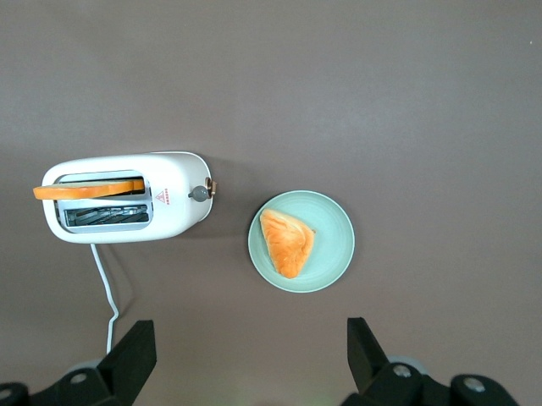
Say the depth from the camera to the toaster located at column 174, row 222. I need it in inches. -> Close to 19.0 inches.
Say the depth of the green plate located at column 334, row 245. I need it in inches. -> Close to 24.9 inches.
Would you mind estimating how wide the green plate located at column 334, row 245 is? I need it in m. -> Approximately 0.203 metres.
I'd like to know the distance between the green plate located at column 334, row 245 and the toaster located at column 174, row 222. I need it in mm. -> Best guess: 309 millimetres.
